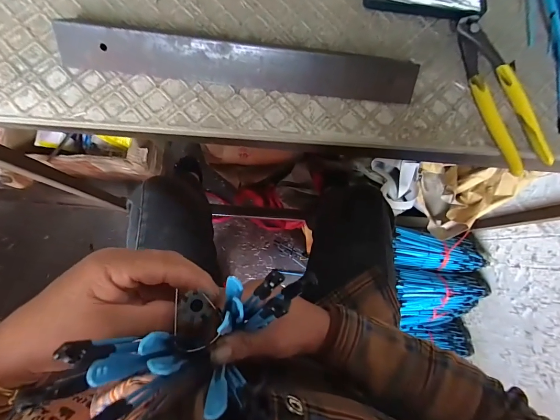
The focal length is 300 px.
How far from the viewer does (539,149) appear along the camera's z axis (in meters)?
0.29

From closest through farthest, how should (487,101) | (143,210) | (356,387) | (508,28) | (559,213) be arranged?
(356,387) < (487,101) < (508,28) < (143,210) < (559,213)

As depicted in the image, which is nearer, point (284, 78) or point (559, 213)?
point (284, 78)

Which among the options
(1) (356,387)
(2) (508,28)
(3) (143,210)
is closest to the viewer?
(1) (356,387)

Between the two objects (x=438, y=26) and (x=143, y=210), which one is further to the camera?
(x=143, y=210)

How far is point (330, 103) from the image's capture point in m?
0.29

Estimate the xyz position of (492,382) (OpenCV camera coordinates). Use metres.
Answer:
(0.192, 0.156, 0.265)

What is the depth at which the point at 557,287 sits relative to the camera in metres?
0.67

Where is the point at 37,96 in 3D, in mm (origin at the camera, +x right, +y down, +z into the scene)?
(-209, -98, 273)

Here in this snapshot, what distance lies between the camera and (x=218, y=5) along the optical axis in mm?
301

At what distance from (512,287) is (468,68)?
749mm

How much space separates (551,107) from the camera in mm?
307

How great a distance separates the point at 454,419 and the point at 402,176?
673 mm

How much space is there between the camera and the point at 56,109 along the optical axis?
272 millimetres

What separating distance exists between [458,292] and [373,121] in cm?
75.5

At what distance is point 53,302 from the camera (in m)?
0.19

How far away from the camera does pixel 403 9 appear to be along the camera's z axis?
315 mm

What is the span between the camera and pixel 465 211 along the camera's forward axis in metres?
0.75

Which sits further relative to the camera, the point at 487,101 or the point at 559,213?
the point at 559,213

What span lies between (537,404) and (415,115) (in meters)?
0.83

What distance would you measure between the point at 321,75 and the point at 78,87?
216 mm

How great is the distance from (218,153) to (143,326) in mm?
799

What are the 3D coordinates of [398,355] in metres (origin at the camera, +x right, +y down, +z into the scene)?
(0.108, 0.133, 0.271)
